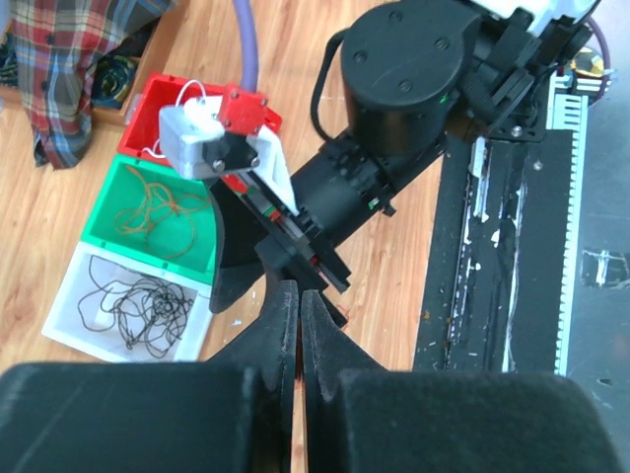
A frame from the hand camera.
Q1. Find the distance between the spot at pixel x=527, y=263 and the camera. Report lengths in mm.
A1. 518 mm

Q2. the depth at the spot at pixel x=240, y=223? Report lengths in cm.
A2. 29.8 cm

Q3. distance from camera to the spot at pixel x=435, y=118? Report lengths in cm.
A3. 21.6 cm

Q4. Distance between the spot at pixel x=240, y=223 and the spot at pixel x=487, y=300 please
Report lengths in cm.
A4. 35.1 cm

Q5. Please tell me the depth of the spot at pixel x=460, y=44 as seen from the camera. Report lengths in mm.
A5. 198 mm

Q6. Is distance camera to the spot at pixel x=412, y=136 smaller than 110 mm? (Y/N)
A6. N

